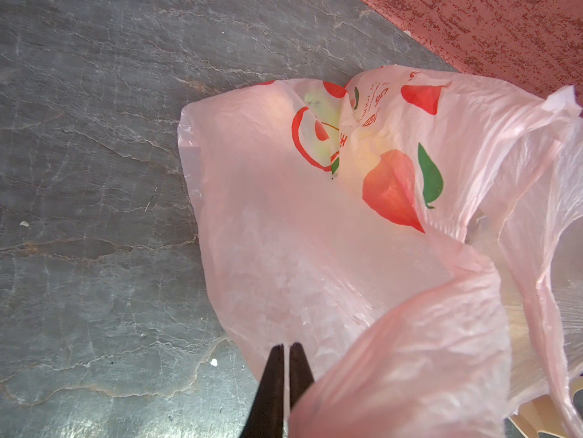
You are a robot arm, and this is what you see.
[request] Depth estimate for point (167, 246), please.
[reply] 23.1 cm
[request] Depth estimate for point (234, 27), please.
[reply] 31.7 cm
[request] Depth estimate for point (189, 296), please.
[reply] 22.9 cm
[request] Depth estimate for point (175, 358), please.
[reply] 21.4 cm
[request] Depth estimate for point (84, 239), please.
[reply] 20.8 cm
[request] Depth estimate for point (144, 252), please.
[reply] 22.3 cm
